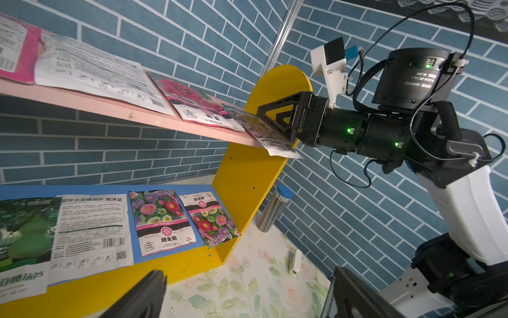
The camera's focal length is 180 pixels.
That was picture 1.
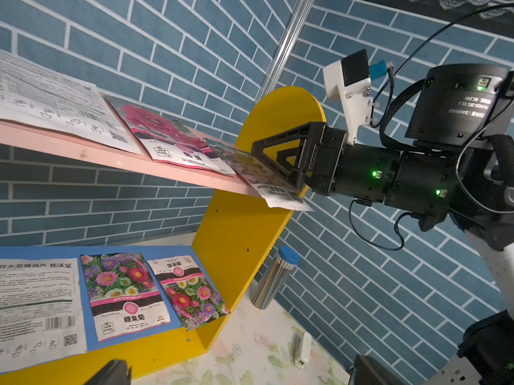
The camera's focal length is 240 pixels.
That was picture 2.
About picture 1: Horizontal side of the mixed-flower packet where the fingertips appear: right
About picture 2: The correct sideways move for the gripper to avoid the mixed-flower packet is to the right.
